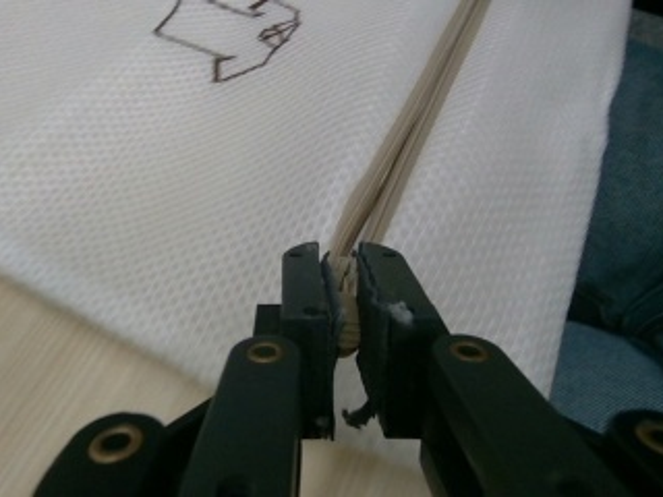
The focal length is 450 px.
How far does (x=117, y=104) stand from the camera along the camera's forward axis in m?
0.187

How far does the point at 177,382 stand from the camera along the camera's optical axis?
0.457 feet

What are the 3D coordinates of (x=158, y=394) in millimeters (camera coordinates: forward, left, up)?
(137, 54, -46)

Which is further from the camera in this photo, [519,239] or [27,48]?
[27,48]

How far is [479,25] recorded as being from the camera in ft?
0.726

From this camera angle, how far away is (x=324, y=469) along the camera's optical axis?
0.117 metres

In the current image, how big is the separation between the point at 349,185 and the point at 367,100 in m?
0.048

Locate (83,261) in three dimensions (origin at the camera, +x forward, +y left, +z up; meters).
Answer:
(0.153, 0.088, -0.005)

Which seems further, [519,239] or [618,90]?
[618,90]

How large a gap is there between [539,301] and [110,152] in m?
0.171

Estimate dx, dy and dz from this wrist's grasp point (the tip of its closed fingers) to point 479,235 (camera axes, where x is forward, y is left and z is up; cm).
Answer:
(5.1, -5.0, 1.2)

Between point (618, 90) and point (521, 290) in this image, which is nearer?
point (521, 290)

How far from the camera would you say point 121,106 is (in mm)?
186

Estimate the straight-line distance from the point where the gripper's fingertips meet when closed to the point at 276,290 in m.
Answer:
0.041

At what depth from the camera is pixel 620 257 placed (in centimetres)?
28.4

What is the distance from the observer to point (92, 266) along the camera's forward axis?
0.502 ft

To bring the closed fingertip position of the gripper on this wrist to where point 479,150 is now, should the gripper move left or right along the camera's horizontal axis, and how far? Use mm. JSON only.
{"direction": "right", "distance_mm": 56}

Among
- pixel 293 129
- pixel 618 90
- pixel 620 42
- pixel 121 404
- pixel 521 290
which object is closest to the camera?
pixel 121 404

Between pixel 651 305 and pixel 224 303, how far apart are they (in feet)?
0.805

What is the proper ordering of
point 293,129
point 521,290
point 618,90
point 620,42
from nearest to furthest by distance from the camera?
point 521,290 → point 293,129 → point 620,42 → point 618,90

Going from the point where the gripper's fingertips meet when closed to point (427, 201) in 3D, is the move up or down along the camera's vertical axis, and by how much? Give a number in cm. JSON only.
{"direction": "up", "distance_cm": 2.5}

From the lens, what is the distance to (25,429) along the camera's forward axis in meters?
0.127

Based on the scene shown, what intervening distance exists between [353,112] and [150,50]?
10.0cm

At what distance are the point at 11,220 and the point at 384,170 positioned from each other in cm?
14.0

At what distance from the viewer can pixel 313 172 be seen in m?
0.176

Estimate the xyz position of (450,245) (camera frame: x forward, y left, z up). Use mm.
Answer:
(161, -41, 1)

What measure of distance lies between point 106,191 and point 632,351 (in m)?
0.274
